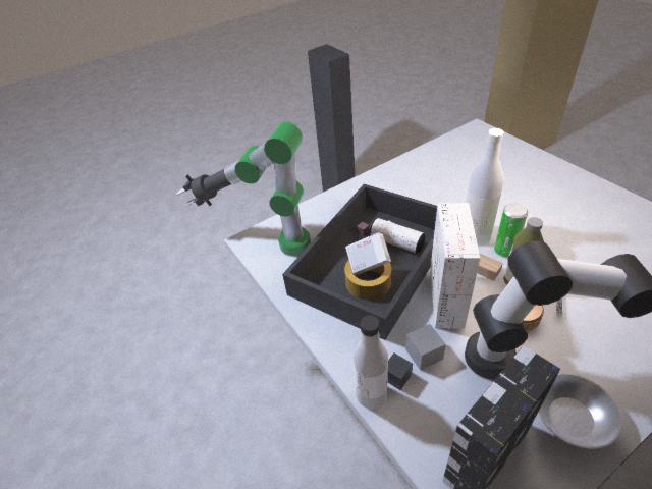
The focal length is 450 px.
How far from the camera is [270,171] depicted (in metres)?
2.718

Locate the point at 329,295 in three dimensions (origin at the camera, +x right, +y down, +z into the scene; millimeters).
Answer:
(8, 111, 972)

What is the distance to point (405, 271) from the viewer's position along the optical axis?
3.592 ft

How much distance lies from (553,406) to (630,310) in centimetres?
22.8

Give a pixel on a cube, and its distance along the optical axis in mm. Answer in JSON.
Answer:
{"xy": [398, 371], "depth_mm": 861}

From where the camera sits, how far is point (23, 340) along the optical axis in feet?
6.388

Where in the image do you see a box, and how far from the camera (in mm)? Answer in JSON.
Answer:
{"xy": [498, 421], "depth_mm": 606}

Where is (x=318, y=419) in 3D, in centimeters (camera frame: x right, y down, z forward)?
(-2.7, 61.3, 158.7)

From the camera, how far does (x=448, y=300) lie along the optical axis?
2.972ft

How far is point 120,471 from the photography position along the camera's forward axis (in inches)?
59.64

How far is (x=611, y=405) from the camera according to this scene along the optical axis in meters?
0.792

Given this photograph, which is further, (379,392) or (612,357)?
(612,357)

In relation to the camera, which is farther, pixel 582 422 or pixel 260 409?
pixel 260 409

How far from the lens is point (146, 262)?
2237 millimetres

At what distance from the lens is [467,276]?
2.801 ft

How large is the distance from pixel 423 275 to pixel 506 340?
298 mm

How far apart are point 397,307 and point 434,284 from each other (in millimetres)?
100

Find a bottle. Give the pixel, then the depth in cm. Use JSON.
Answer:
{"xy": [371, 365], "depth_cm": 75.6}

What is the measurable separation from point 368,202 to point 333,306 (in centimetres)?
38.7

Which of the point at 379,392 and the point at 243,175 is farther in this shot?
the point at 243,175
